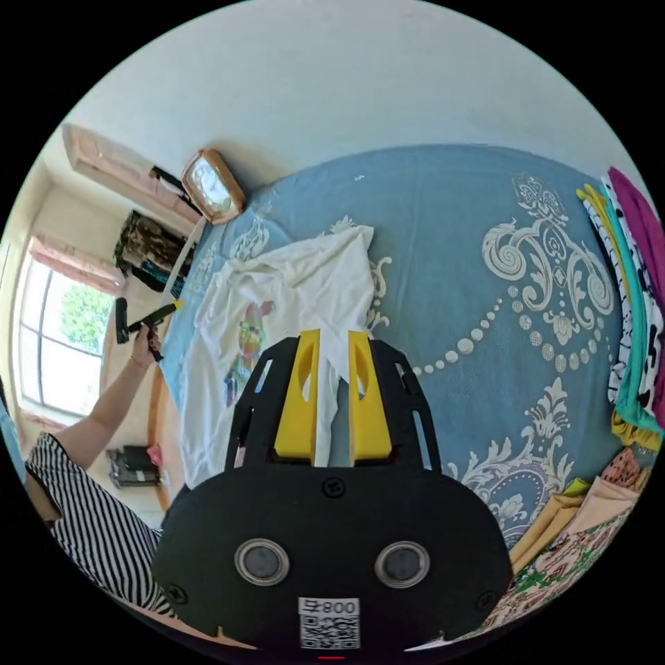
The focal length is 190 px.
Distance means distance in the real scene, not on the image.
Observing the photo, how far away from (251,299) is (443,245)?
0.458m

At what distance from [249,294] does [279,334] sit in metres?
0.193

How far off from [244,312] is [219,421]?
301mm

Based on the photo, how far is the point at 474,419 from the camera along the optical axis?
195 mm

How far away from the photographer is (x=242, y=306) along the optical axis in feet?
1.647

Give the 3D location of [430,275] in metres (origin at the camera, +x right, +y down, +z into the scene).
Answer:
(0.149, -0.097, 0.269)

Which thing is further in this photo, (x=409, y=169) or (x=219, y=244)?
(x=219, y=244)

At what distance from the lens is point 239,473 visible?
0.046 metres

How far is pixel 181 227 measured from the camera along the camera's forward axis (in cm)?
156.0

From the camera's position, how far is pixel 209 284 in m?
0.699

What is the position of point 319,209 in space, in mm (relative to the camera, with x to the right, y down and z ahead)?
(-36, -334, 441)

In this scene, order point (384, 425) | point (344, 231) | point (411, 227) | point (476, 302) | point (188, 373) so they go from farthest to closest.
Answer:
point (188, 373), point (344, 231), point (411, 227), point (476, 302), point (384, 425)

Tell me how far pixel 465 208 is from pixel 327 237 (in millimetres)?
282

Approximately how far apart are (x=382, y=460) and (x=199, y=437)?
0.648 meters

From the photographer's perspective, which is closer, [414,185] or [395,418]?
[395,418]

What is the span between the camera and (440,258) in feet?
0.868

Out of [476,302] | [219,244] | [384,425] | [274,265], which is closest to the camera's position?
[384,425]

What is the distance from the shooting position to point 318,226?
0.423 metres

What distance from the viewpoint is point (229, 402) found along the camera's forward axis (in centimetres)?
43.5

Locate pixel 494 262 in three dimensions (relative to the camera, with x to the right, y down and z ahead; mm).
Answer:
(240, -113, 218)

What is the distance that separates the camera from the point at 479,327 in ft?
0.716

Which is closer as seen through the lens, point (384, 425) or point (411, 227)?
point (384, 425)

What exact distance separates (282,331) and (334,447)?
242mm
